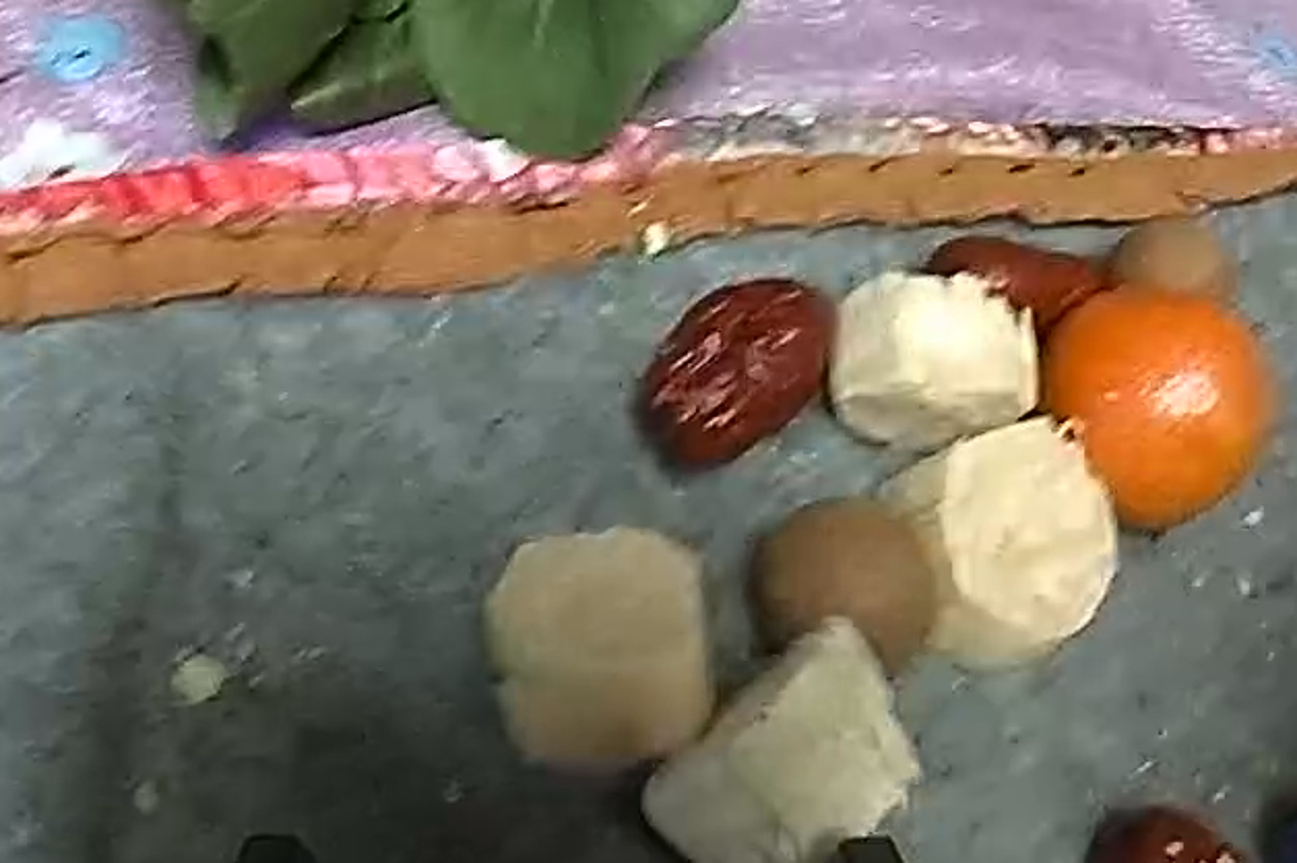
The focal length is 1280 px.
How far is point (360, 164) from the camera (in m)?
0.174
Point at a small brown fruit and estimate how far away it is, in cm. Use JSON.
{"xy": [1167, 254], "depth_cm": 17.5}
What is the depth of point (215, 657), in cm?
14.4
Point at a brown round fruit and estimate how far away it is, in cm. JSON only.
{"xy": [835, 562], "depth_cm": 14.4}
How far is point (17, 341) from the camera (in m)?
0.153
